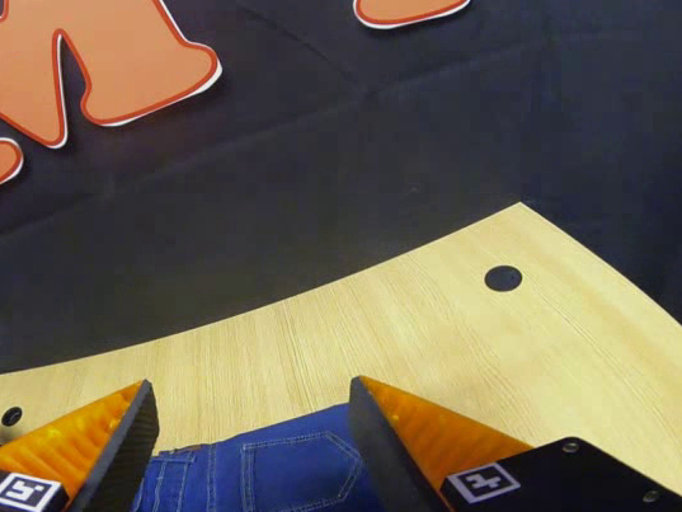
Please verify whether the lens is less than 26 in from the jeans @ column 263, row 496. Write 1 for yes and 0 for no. 1
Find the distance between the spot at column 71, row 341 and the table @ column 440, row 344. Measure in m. 0.550 m
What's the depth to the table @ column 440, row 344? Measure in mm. 470 mm
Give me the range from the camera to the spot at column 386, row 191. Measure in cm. 51.3 cm
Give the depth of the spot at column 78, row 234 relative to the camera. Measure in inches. 16.3 in
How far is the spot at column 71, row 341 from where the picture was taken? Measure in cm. 54.1 cm
